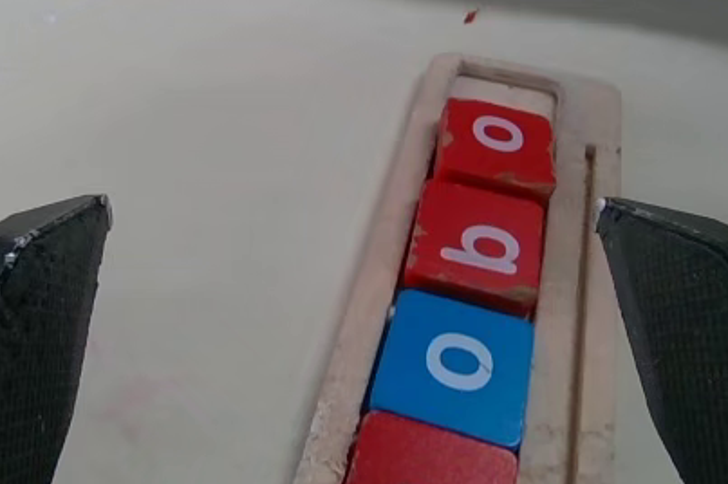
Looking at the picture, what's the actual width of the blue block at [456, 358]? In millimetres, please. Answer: 30
